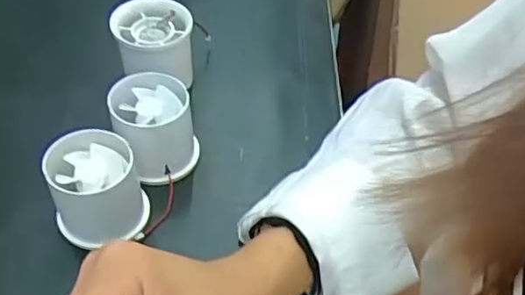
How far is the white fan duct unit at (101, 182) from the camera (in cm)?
37.9
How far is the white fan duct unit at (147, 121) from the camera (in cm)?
40.8
